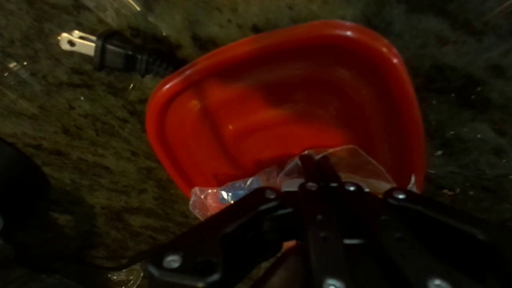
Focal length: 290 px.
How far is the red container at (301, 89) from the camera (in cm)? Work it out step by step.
True size ≈ 15.1 cm
Opposite edges: (146, 111), (417, 104)
Size in pixels = √((417 − 146)² + (111 − 104)²) = 271 px
Depth = focal length × true size / size in pixels = 290 × 15.1 / 271 = 16.2 cm
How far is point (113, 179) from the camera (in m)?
0.25
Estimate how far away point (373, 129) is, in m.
0.17
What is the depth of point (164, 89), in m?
0.17
